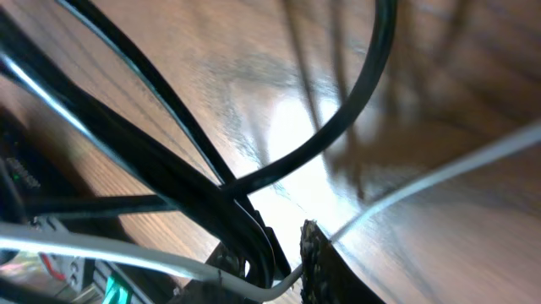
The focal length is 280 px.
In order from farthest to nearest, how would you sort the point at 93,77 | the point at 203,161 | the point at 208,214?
the point at 93,77, the point at 203,161, the point at 208,214

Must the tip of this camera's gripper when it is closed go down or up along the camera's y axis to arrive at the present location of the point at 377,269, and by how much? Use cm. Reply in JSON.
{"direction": "down", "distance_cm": 2.0}

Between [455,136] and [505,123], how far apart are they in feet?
0.046

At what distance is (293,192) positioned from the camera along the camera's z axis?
0.136 metres

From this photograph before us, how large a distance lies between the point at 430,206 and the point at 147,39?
0.534ft

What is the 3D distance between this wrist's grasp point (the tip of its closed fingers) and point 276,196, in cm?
4.9

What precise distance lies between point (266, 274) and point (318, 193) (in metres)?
0.052

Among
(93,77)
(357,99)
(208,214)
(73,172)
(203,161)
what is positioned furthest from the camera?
(73,172)

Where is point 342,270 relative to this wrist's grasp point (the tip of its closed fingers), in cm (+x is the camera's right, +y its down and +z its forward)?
(1.9, -0.5, -2.7)

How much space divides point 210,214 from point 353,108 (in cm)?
6.8

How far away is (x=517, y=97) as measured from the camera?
3.35 inches

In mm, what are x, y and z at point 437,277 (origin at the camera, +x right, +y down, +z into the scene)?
(71, 53, 114)

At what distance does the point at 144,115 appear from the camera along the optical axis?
173mm

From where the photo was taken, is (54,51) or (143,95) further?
(54,51)

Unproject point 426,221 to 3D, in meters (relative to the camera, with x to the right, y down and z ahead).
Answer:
(0.064, 0.028, 0.110)

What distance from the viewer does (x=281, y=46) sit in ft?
0.384

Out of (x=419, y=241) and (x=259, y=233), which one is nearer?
(x=259, y=233)

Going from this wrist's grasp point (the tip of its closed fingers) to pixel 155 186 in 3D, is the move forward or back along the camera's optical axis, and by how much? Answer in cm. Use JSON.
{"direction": "back", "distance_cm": 2.4}

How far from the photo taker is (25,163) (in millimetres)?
246

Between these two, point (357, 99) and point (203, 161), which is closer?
point (357, 99)

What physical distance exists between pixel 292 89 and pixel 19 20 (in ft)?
0.772

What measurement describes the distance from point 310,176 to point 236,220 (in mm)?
57

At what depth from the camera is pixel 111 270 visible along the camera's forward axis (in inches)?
8.45

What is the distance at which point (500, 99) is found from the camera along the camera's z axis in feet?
0.286

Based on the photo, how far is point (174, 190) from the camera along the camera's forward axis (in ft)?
0.236

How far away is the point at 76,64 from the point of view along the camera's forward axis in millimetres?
192

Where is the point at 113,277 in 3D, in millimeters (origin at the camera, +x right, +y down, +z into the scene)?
(-121, 99, 213)
